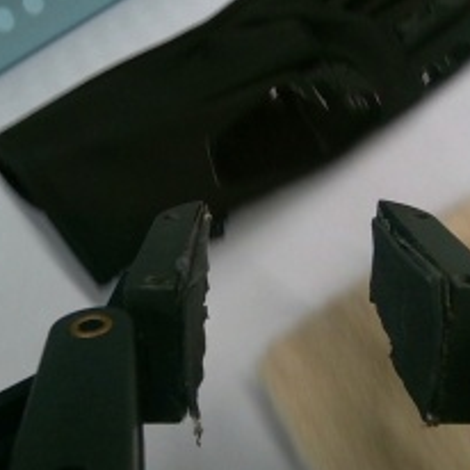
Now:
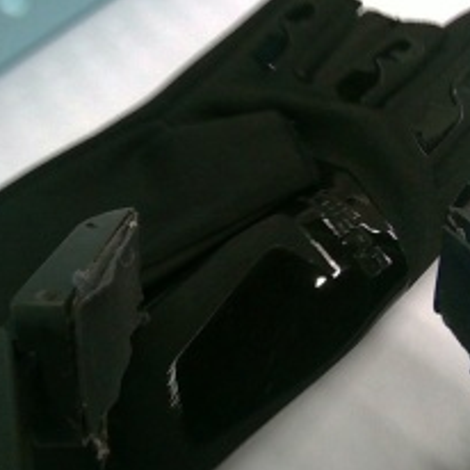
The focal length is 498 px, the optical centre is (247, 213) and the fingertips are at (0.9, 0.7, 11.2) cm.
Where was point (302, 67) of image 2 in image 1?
out of view
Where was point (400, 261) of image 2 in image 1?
[376, 109]
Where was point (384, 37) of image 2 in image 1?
out of view
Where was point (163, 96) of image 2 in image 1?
[220, 16]
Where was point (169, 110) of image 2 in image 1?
[223, 25]
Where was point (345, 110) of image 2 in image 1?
[348, 18]
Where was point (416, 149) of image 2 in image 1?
[396, 41]
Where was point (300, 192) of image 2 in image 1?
[308, 61]
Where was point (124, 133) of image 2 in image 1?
[191, 39]
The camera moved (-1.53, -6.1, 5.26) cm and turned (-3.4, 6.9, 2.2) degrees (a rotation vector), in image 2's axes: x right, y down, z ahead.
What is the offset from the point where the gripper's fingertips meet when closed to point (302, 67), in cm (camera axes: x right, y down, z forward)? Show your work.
Same point in image 1: out of view, so can't triangulate
Estimated depth ≈ 15.2 cm
Right of the camera = (x - centre x) * depth / focal length = (302 - 247) * 15.2 / 498 = 1.7 cm
Down from the camera = (y - centre y) * depth / focal length = (67 - 213) * 15.2 / 498 = -4.5 cm
From the fingertips = (right, down, depth) - fingertips = (1.7, -4.5, 15.2) - (0.9, 0.7, 11.2) = (0.8, -5.2, 4.0) cm
Between the fingers? no
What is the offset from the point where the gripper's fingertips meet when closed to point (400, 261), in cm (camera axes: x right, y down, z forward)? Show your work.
Same point in image 1: (376, 109)
Lens distortion: small
Without the rotation = (376, 109) rotated by (3.4, -6.9, -2.2) degrees = (310, 77)
Parallax in y = 77 - 261 = -184 px
Pixels from centre = 77 - 213 = -136 px
Depth = (focal length * move down - pixels from centre * move ahead) / parallax = (498 * (-6.1) - (-136) * 5.26) / (-184) = (-3037.8 - (-715.36)) / (-184) = -2322.44 / (-184) = 12.6 cm
Right of the camera = (x - centre x) * depth / focal length = (400 - 247) * 12.6 / 498 = 3.9 cm
Down from the camera = (y - centre y) * depth / focal length = (261 - 213) * 12.6 / 498 = 1.2 cm
From the fingertips = (right, down, depth) - fingertips = (3.9, 1.2, 12.6) - (0.9, 0.7, 11.2) = (3.0, 0.5, 1.4) cm
Between the fingers? maybe
